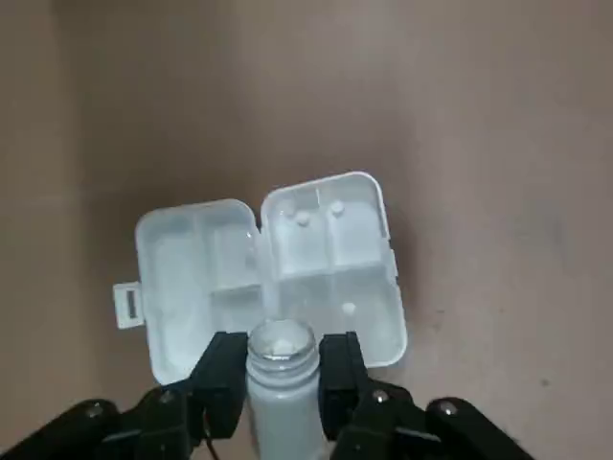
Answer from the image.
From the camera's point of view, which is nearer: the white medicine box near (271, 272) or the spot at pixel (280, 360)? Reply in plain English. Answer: Of the spot at pixel (280, 360) and the white medicine box near (271, 272), the one nearer the lens is the spot at pixel (280, 360).
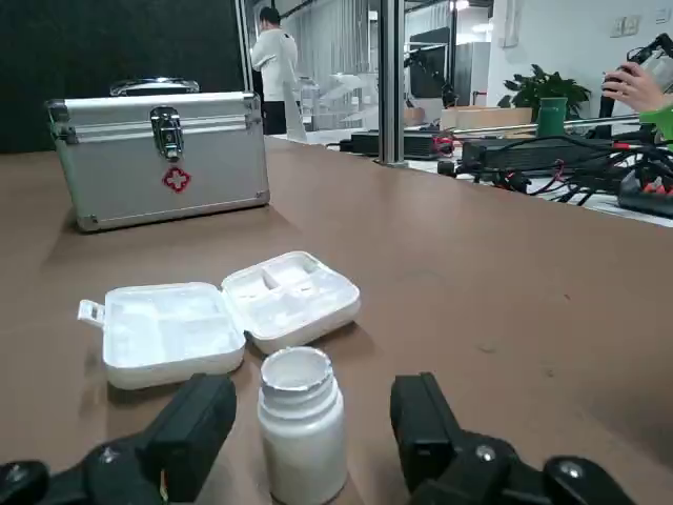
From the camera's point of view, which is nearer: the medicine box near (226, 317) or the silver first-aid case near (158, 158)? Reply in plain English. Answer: Of the silver first-aid case near (158, 158) and the medicine box near (226, 317), the one nearer the lens is the medicine box.
